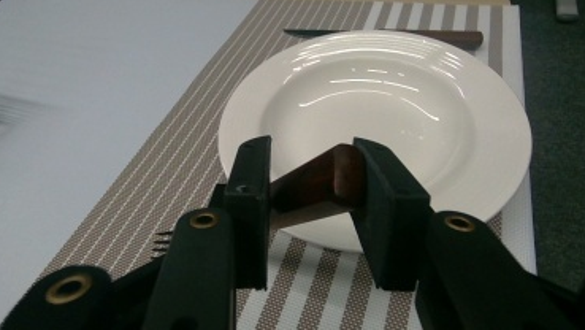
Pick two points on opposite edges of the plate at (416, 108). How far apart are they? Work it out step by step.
Physical span ≈ 21.1 cm
Edge pixels: (237, 88), (530, 142)
Apparent span = sqrt((530 - 237)^2 + (142 - 88)^2) = 298 px
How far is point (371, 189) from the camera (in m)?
0.083
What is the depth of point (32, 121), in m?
0.367
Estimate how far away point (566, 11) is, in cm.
143.2
